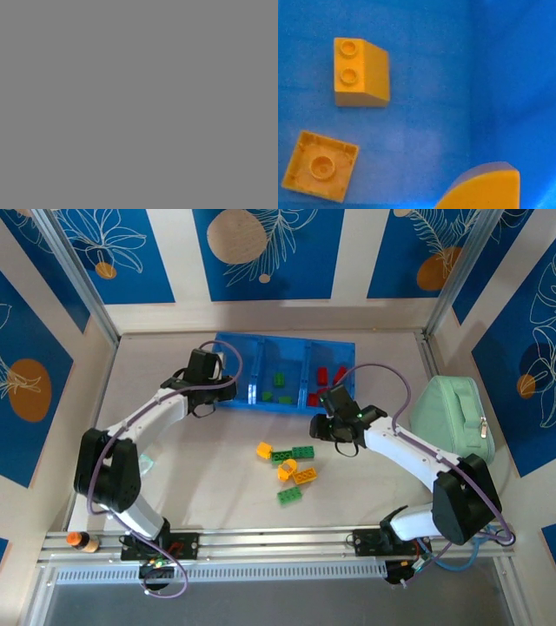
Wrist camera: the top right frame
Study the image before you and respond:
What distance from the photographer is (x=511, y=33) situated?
0.632ft

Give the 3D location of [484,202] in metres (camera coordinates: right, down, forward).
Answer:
(0.013, 0.018, 0.065)

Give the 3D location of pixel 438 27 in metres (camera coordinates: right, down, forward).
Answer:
(0.015, -0.054, 0.255)

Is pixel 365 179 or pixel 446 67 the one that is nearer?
pixel 365 179

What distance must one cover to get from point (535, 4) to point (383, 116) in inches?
4.43

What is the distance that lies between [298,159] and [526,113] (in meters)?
0.12

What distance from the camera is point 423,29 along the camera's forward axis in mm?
253

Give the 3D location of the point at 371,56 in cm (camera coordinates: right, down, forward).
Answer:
(-2.6, -2.7, 21.1)

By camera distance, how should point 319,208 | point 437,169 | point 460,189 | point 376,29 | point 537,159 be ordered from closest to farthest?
point 460,189
point 537,159
point 319,208
point 437,169
point 376,29

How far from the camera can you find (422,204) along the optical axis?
0.705 feet

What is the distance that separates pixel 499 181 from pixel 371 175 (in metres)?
0.16

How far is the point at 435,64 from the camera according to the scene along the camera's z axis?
246 mm

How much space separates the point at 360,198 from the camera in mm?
209

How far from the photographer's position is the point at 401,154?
0.22 m

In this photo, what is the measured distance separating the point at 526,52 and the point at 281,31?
0.495 ft

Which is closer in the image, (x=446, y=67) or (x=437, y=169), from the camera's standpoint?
(x=437, y=169)

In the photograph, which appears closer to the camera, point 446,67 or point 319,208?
point 319,208

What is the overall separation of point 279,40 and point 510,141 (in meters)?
0.15

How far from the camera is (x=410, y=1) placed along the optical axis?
0.26 metres

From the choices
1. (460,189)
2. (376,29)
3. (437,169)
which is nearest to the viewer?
(460,189)

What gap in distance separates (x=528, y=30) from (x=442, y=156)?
9.6cm

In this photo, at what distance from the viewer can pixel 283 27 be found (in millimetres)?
233

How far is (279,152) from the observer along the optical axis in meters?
0.21
